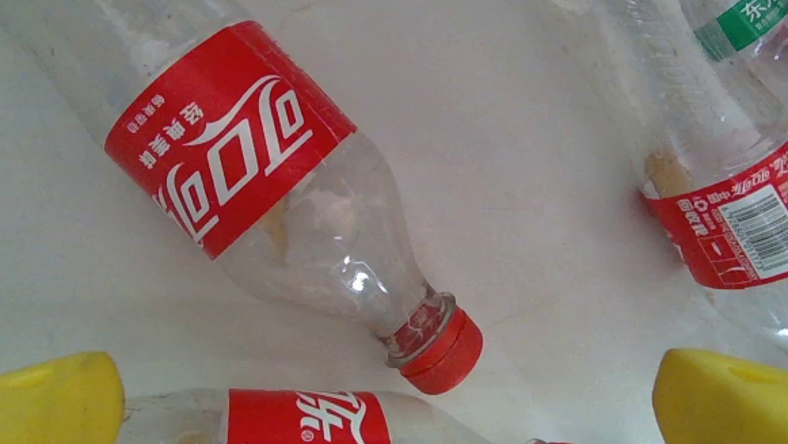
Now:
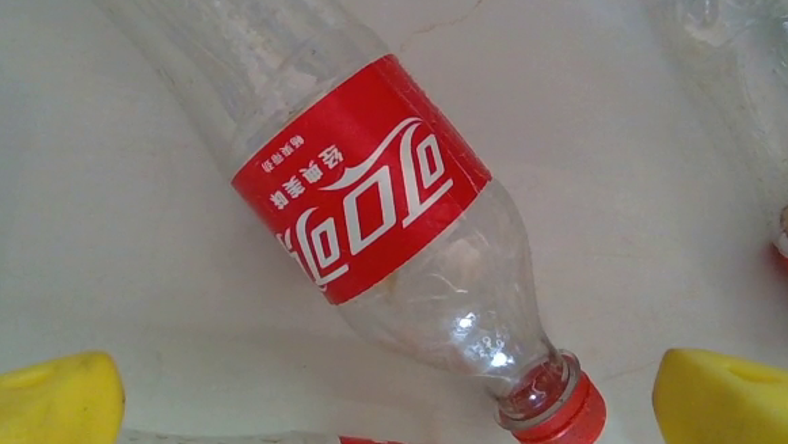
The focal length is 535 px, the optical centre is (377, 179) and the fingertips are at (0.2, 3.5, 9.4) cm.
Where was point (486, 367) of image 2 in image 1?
[366, 309]
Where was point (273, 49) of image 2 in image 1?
[131, 16]
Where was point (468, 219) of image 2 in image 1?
[329, 166]
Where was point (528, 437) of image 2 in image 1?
[411, 372]
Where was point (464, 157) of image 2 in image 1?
[326, 112]
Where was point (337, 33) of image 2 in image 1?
[194, 0]
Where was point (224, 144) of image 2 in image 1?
[92, 111]
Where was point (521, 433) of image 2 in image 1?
[405, 369]
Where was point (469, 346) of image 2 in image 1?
[349, 290]
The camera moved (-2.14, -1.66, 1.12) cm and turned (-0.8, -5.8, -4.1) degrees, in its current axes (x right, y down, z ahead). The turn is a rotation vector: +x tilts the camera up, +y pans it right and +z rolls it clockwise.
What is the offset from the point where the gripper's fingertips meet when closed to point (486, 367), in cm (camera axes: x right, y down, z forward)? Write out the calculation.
Match in image 1: (366, 309)
Lens distortion: small
Corrected for the turn = (366, 309) rotated by (0.8, 5.8, 4.1) degrees = (411, 302)
Shift in x = 411 - 486 = -75 px
Pixels from centre = 411 - 377 = 34 px
Depth = (focal length * move right - pixels from centre * move ahead) / shift = (535 * (-2.14) - 34 * 1.12) / (-75) = (-1144.9 - 38.08) / (-75) = -1182.98 / (-75) = 15.8 cm
Right of the camera = (x - centre x) * depth / focal length = (486 - 377) * 15.8 / 535 = 3.2 cm
Down from the camera = (y - centre y) * depth / focal length = (367 - 179) * 15.8 / 535 = 5.6 cm
From the fingertips = (right, down, depth) - fingertips = (3.2, 5.6, 15.8) - (0.2, 3.5, 9.4) = (3.0, 2.1, 6.4) cm
Would closing now pinch that exact spot? no
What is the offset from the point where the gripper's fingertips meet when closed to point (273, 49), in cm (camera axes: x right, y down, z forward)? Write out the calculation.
Match in image 1: (131, 16)
Lens distortion: small
Corrected for the turn = (131, 16) rotated by (0.8, 5.8, 4.1) degrees = (205, 0)
Shift in x = 205 - 273 = -68 px
Pixels from centre = 205 - 377 = -172 px
Depth = (focal length * move right - pixels from centre * move ahead) / shift = (535 * (-2.14) - (-172) * 1.12) / (-68) = (-1144.9 - (-192.64)) / (-68) = -952.26 / (-68) = 14.0 cm
Right of the camera = (x - centre x) * depth / focal length = (273 - 377) * 14.0 / 535 = -2.7 cm
Down from the camera = (y - centre y) * depth / focal length = (49 - 179) * 14.0 / 535 = -3.4 cm
From the fingertips = (right, down, depth) - fingertips = (-2.7, -3.4, 14.0) - (0.2, 3.5, 9.4) = (-2.9, -6.9, 4.6) cm
Would closing now pinch that exact spot? no
